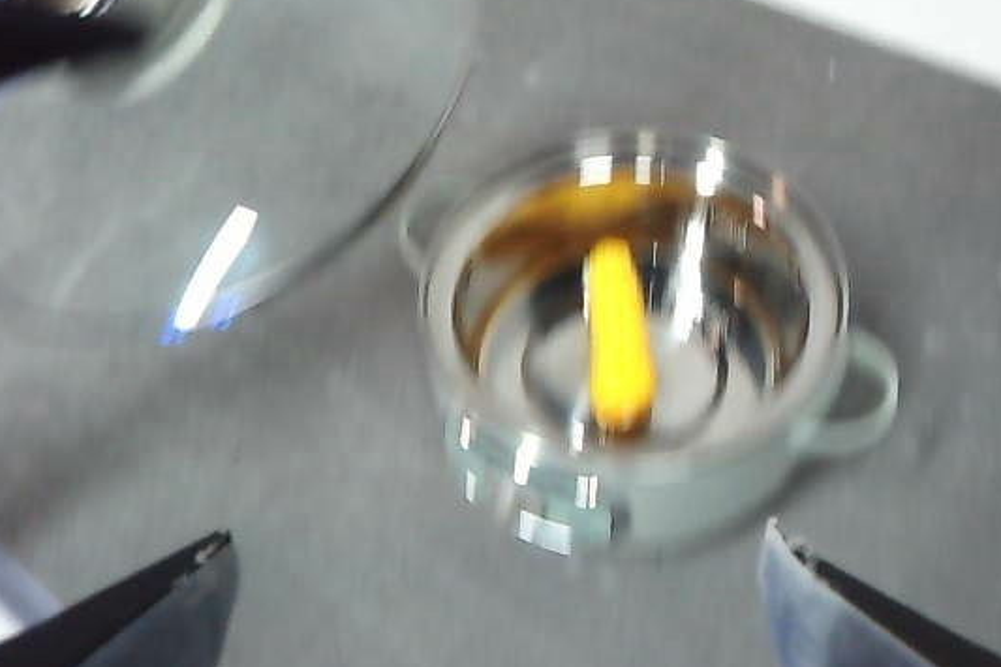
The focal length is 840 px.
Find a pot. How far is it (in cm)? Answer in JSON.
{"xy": [648, 395], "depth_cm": 52.7}
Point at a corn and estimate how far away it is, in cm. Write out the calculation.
Location: (618, 333)
Edges: (589, 337), (649, 334)
Size in the image = sqrt((649 - 589)^2 + (337 - 334)^2) = 60 px
Real size: about 3.9 cm
Depth = focal length * real size / size in the image = 840 * 3.9 / 60 = 54.6 cm
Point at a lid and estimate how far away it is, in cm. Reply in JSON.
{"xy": [200, 147], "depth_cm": 75.9}
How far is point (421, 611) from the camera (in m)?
0.532
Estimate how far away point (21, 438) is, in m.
0.619
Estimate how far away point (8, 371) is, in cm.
65.1
